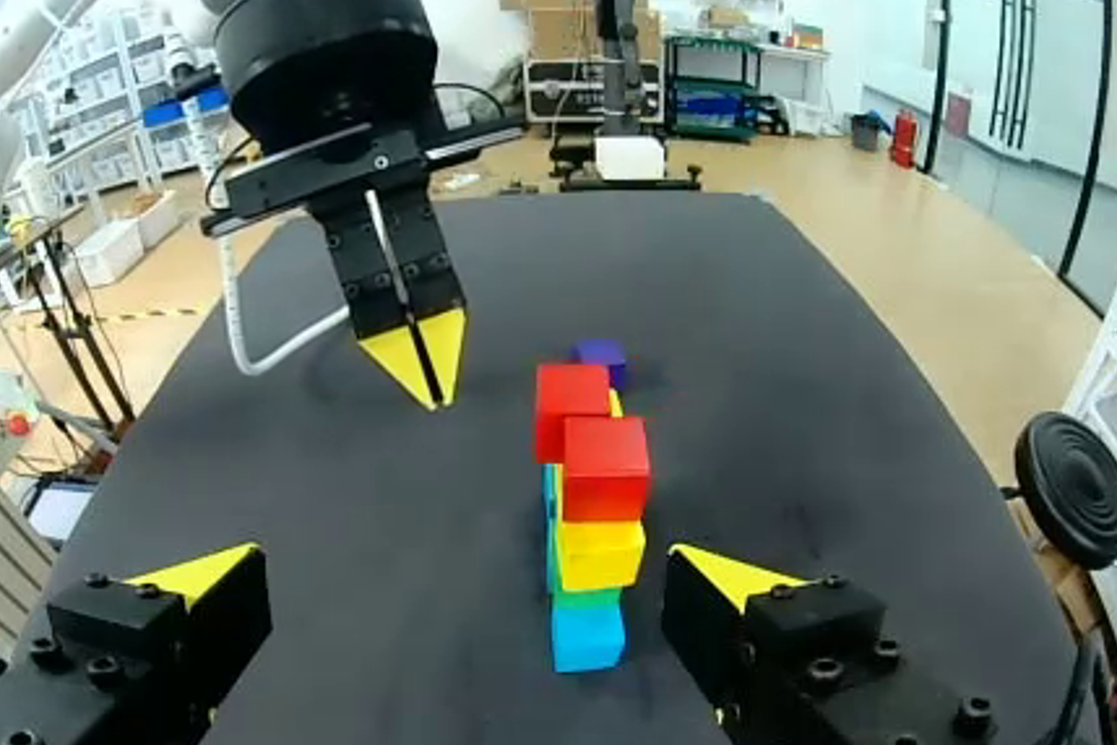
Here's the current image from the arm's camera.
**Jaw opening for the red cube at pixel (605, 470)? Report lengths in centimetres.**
3.1 cm

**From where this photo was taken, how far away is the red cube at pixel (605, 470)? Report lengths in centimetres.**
18.8 cm

